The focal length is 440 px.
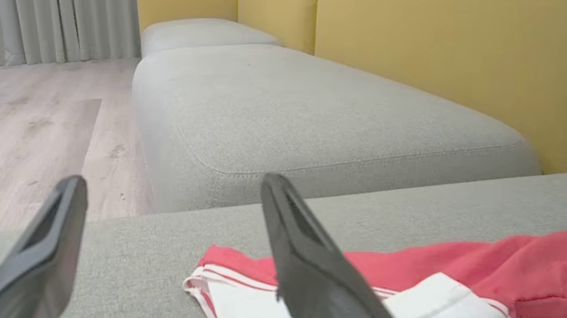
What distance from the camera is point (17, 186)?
1219 mm

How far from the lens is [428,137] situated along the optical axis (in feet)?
2.34

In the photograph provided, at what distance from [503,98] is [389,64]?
0.39 meters

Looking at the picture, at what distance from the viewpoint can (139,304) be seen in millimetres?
269

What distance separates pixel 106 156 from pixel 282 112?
0.96m

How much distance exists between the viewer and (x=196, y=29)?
2.11m

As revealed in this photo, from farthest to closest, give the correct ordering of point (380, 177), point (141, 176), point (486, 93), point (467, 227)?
point (141, 176)
point (486, 93)
point (380, 177)
point (467, 227)

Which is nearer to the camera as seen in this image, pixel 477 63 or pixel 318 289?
pixel 318 289

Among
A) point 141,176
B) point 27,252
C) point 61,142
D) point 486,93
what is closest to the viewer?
point 27,252

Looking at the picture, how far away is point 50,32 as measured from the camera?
3.19m

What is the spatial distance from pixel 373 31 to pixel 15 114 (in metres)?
1.66

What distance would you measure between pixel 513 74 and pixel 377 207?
0.57 meters

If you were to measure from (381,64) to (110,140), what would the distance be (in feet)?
3.32

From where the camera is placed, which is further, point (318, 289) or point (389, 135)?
point (389, 135)

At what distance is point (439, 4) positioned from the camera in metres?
1.05

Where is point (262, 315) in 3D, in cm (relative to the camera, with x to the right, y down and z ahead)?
(-1.2, 9.1, 25.9)

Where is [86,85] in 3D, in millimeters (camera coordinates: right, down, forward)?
(-1186, -455, 2484)

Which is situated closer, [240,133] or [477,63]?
[240,133]

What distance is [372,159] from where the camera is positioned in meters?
0.65

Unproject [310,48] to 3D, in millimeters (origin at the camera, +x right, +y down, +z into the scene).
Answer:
(99, -426, 1757)

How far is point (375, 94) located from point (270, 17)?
1375 mm

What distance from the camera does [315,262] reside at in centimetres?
9.1

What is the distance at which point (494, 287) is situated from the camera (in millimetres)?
263
